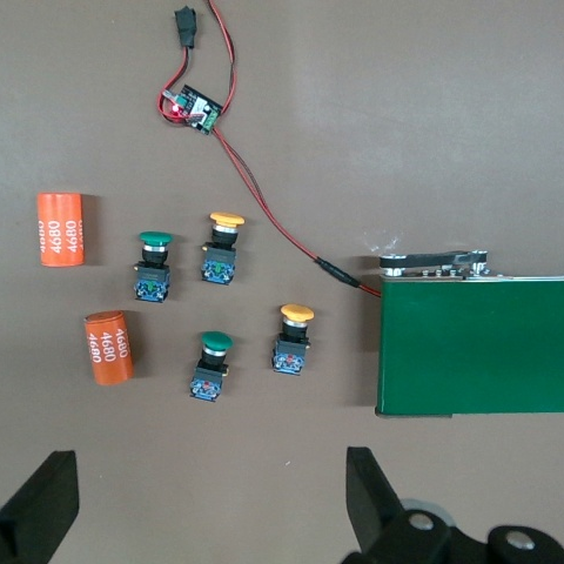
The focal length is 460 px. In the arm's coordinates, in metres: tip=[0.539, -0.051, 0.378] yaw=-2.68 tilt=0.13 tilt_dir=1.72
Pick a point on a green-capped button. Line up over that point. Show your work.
Green-capped button: at (214, 340)
Where the gripper would land: (247, 271)
Gap right in the picture ≈ -0.039 m
Gap up in the picture ≈ -0.077 m
Picture right, in the arm's axes = (cos(yaw), sin(yaw)) = (cos(-2.68), sin(-2.68)) = (-0.895, -0.445)
Picture up, in the arm's axes = (-sin(yaw), cos(yaw)) = (0.445, -0.895)
Move = gap right × picture right + gap up × picture up = -0.039 × (-0.895, -0.445) + (-0.077) × (0.445, -0.895) = (0.001, 0.086) m
Target = tip + move = (0.539, -0.051) + (0.001, 0.086) = (0.540, 0.035) m
Length of the move = √(0.001² + 0.086²) = 0.086 m
Lined up already (within 0.02 m)? 0.086 ≥ 0.02, so no
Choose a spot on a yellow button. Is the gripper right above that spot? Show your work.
Yellow button: at (295, 311)
Where the gripper would land: (247, 271)
Gap right in the picture ≈ 0.056 m
Gap up in the picture ≈ -0.043 m
Picture right, in the arm's axes = (cos(yaw), sin(yaw)) = (cos(-2.68), sin(-2.68)) = (-0.895, -0.445)
Picture up, in the arm's axes = (-sin(yaw), cos(yaw)) = (0.445, -0.895)
Move = gap right × picture right + gap up × picture up = 0.056 × (-0.895, -0.445) + (-0.043) × (0.445, -0.895) = (-0.069, 0.014) m
Target = tip + move = (0.539, -0.051) + (-0.069, 0.014) = (0.470, -0.037) m
Length of the move = √((-0.069)² + 0.014²) = 0.070 m
Lined up (within 0.02 m)? 0.070 ≥ 0.02, so no
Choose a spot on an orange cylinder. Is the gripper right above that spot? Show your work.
Orange cylinder: at (60, 208)
Where the gripper would land: (247, 271)
Gap right in the picture ≈ -0.201 m
Gap up in the picture ≈ 0.079 m
Picture right, in the arm's axes = (cos(yaw), sin(yaw)) = (cos(-2.68), sin(-2.68)) = (-0.895, -0.445)
Picture up, in the arm's axes = (-sin(yaw), cos(yaw)) = (0.445, -0.895)
Move = gap right × picture right + gap up × picture up = -0.201 × (-0.895, -0.445) + 0.079 × (0.445, -0.895) = (0.215, 0.019) m
Target = tip + move = (0.539, -0.051) + (0.215, 0.019) = (0.754, -0.032) m
Length of the move = √(0.215² + 0.019²) = 0.216 m
Lined up (within 0.02 m)? 0.216 ≥ 0.02, so no
